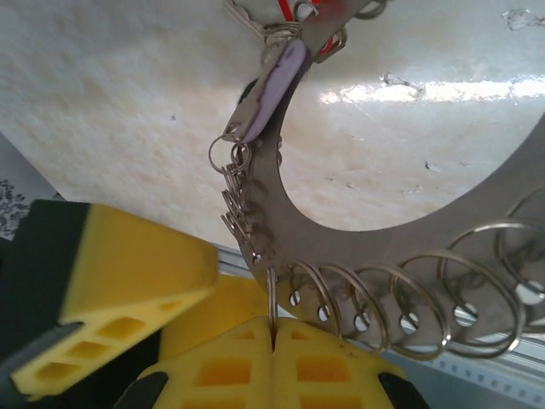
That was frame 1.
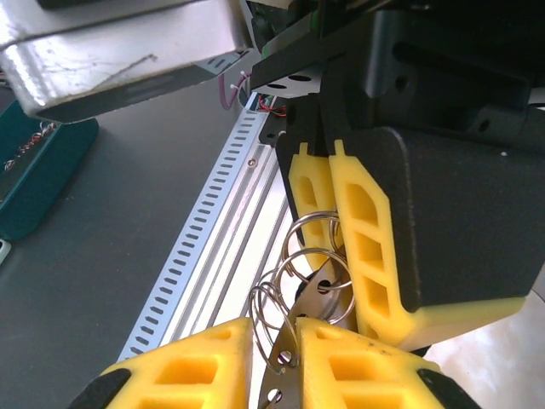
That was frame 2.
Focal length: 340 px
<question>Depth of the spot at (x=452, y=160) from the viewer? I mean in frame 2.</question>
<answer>2.4 inches</answer>
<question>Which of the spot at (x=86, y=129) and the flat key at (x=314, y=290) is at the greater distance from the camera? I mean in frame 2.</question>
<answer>The spot at (x=86, y=129)</answer>
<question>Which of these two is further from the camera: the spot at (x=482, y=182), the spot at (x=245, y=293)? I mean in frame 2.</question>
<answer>The spot at (x=245, y=293)</answer>
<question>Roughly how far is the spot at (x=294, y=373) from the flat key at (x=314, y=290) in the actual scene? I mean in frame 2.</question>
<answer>0.9 inches</answer>
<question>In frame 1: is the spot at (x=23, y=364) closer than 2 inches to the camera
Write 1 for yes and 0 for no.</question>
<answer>0</answer>
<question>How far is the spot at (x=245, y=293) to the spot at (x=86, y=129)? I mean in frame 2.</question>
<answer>14.6 inches</answer>
